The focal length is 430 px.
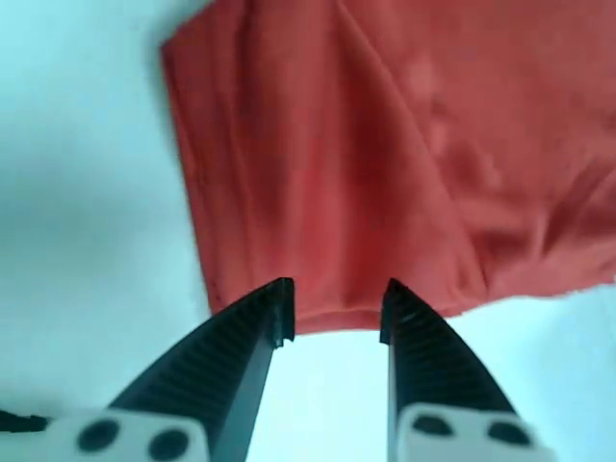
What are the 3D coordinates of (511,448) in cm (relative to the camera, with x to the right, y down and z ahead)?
(3.1, 3.5, 7.1)

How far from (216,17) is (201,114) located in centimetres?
3.1

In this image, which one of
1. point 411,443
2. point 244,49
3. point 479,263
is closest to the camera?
point 411,443

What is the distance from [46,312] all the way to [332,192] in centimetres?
11.0

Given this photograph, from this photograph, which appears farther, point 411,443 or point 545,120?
point 545,120

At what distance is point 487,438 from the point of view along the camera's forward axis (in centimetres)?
7.3

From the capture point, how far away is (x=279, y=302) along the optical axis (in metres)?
0.123

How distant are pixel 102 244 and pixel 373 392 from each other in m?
0.121

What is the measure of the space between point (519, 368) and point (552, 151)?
9.4 cm

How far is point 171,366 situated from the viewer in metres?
0.092

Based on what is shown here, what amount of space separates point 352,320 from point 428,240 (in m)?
0.044

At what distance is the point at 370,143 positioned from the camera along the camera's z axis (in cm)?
15.9

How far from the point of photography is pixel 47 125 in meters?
0.141

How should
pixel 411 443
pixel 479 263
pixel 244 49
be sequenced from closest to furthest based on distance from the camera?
1. pixel 411 443
2. pixel 244 49
3. pixel 479 263

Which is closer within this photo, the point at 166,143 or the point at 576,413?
the point at 166,143

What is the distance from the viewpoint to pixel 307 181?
15.6cm

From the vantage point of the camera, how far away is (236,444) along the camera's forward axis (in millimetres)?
88

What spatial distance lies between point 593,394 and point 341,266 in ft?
0.454

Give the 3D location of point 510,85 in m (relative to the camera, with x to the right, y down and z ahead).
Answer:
(0.073, -0.055, 0.165)

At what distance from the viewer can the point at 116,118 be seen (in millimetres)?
144

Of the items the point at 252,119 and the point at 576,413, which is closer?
the point at 252,119

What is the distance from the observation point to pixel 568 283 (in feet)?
0.611

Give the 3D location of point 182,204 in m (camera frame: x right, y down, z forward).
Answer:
(-0.048, -0.009, 0.153)
